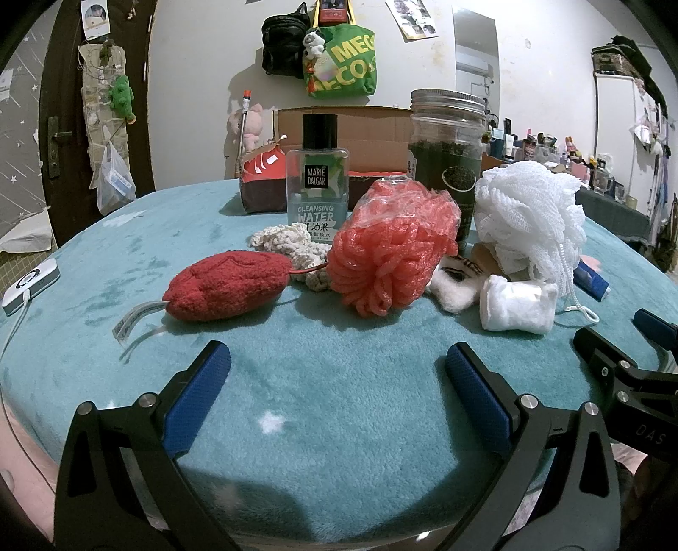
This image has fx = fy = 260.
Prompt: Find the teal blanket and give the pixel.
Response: (339, 403)

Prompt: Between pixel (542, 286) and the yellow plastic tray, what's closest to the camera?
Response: Yellow plastic tray not visible

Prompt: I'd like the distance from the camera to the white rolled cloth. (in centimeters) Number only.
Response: 11.2

